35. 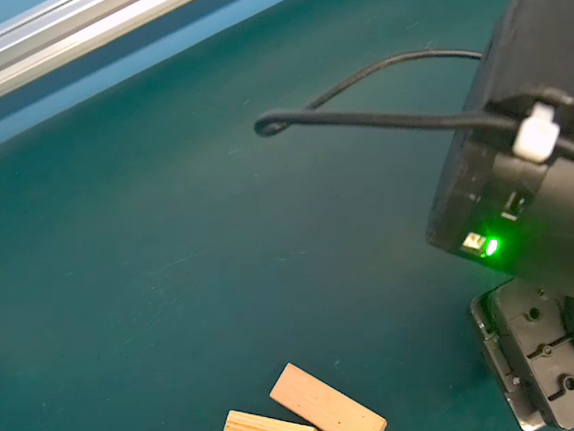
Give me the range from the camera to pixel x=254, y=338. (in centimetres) 33.5 centimeters
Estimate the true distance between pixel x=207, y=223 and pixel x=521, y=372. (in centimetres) 27.7 centimeters
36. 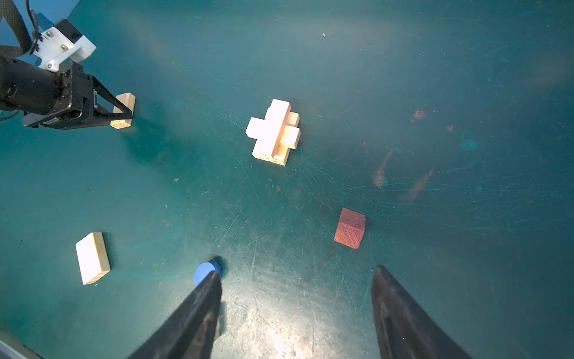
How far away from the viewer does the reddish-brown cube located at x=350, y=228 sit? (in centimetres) 23.6 centimeters
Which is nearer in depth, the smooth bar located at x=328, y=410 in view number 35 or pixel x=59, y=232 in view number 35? The smooth bar located at x=328, y=410 in view number 35
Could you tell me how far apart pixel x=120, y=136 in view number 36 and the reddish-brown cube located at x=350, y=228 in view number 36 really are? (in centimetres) 41.7 centimeters
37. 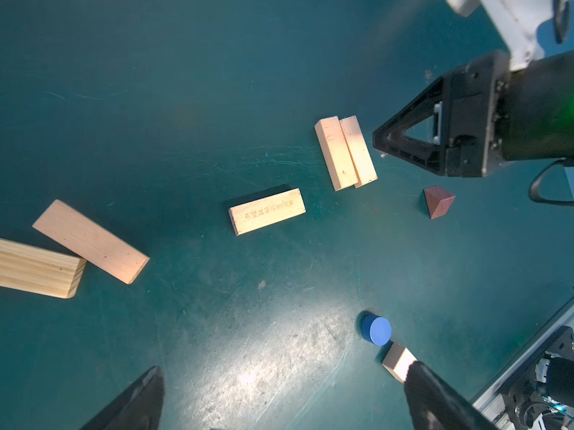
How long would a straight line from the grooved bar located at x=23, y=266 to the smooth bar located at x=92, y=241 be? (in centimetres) 4.3 centimeters
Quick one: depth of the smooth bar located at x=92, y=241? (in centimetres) 18.3 centimeters
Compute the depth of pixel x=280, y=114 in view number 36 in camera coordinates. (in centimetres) 27.0 centimeters
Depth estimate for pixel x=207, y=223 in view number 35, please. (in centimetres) 40.2 centimeters
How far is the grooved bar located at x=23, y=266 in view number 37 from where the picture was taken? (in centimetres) 16.7 centimeters
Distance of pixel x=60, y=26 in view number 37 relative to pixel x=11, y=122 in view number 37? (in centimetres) 8.6 centimeters
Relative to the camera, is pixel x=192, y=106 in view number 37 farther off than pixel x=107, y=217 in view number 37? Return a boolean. True
